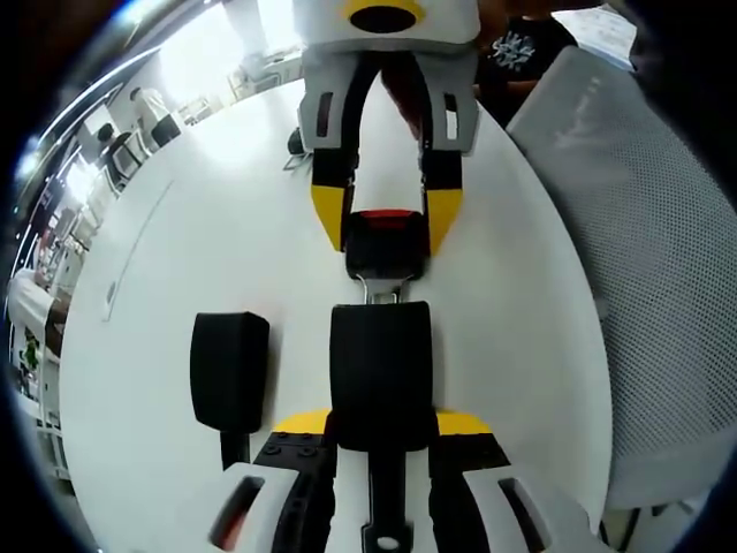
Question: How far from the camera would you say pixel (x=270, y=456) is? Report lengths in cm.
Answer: Around 6.2 cm.

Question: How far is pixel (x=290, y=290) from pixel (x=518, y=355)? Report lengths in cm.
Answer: Somewhere around 14.9 cm.

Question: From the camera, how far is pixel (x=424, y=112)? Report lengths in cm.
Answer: I'd say 10.7 cm.

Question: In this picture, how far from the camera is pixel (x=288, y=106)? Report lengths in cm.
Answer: The depth is 31.7 cm.

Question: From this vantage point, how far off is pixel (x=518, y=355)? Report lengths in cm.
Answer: The depth is 12.3 cm.

